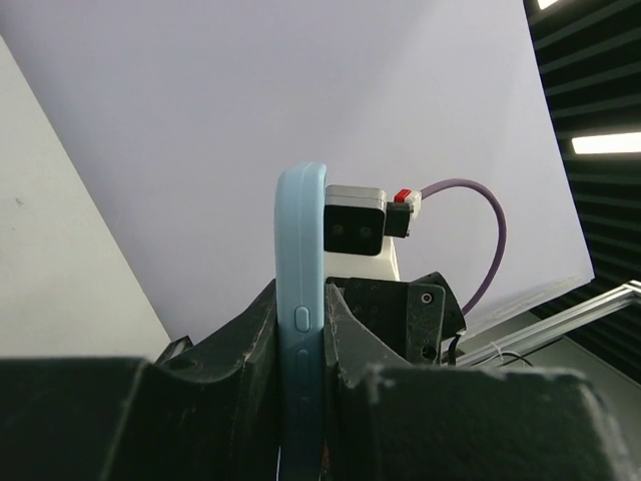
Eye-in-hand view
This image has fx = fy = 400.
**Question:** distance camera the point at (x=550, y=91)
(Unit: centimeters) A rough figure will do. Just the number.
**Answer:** 253

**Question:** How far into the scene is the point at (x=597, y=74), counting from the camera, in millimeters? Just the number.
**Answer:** 2154

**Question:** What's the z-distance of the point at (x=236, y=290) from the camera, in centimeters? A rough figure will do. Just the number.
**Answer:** 83

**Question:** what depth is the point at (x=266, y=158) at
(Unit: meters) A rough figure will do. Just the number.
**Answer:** 0.78

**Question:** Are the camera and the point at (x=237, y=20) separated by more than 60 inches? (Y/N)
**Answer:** N

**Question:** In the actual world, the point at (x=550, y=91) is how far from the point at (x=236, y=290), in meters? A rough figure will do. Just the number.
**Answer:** 2.63

